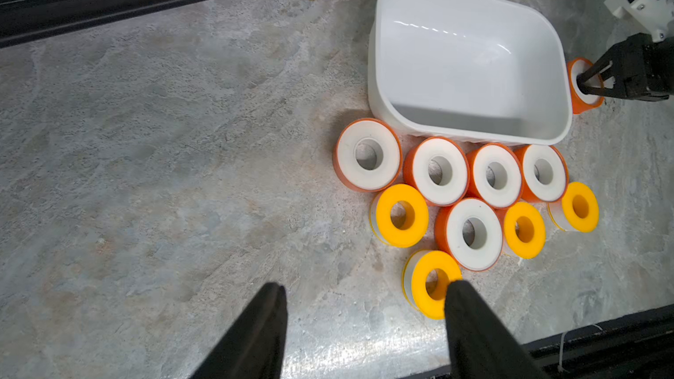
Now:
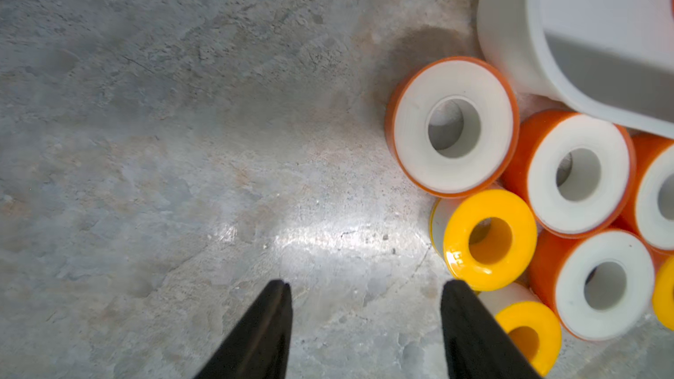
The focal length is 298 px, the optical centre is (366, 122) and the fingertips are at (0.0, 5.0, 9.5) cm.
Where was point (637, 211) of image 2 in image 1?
[476, 185]
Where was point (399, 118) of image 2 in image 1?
[339, 152]
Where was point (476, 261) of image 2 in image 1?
[397, 228]
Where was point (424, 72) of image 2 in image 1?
[347, 128]
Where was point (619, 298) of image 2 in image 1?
[485, 239]
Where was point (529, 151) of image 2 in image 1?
[410, 160]
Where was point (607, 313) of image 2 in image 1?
[481, 250]
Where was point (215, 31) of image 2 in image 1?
[234, 124]
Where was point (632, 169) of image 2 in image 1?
[466, 162]
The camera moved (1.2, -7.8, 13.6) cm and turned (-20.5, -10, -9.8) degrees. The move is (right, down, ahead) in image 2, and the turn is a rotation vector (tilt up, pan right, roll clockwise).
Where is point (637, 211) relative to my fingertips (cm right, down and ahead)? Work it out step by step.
In image 1: (476, 185)
Lens distortion: small
Without the rotation = (476, 185) rotated by (20.5, 10, 9.8) degrees = (532, 102)
Disparity in y = 102 - 211 = -109 px
Pixels from centre = 102 - 122 = -20 px
Depth = (focal length * move down - pixels from centre * move ahead) / disparity = (298 * (-7.8) - (-20) * 13.6) / (-109) = (-2324.4 - (-272)) / (-109) = -2052.4 / (-109) = 18.8 cm
Right of the camera ~ 17.1 cm
Down from the camera ~ 5.2 cm
From the fingertips = (right, down, depth) - fingertips = (17.1, 5.2, 18.8) - (0.0, 5.0, 9.5) = (17.1, 0.2, 9.3) cm
If I closed now, would that point be between the fingertips? no
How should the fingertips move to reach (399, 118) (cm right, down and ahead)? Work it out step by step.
In image 1: (339, 152)
Lens distortion: small
Without the rotation = (339, 152) rotated by (20.5, 10, 9.8) degrees = (396, 43)
Disparity in y = 43 - 118 = -75 px
Pixels from centre = 43 - 122 = -79 px
Depth = (focal length * move down - pixels from centre * move ahead) / disparity = (298 * (-7.8) - (-79) * 13.6) / (-75) = (-2324.4 - (-1074.4)) / (-75) = -1250 / (-75) = 16.7 cm
Right of the camera = (x - centre x) * depth / focal length = (399 - 366) * 16.7 / 298 = 1.8 cm
Down from the camera = (y - centre y) * depth / focal length = (118 - 122) * 16.7 / 298 = -0.2 cm
From the fingertips = (right, down, depth) - fingertips = (1.8, -0.2, 16.7) - (0.0, 5.0, 9.5) = (1.8, -5.2, 7.2) cm
If I closed now, would that point be between the fingertips? no
